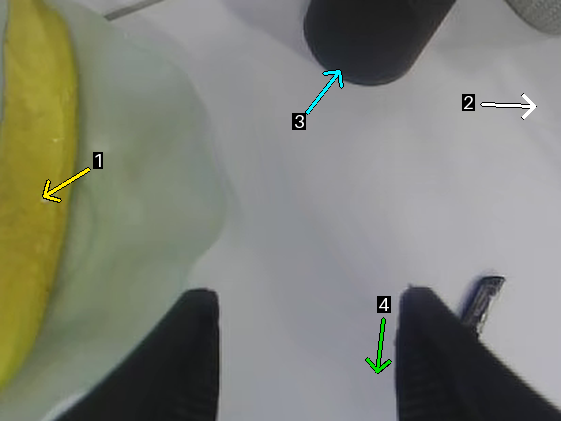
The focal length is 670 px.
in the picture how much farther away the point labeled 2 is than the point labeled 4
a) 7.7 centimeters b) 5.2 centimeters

a

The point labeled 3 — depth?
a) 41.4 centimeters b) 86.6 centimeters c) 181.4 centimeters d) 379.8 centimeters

a

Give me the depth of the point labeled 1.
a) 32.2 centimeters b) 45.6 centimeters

a

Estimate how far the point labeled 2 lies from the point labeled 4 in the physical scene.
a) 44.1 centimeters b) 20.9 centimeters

b

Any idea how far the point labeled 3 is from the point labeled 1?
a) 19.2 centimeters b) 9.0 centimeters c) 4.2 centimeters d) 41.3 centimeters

a

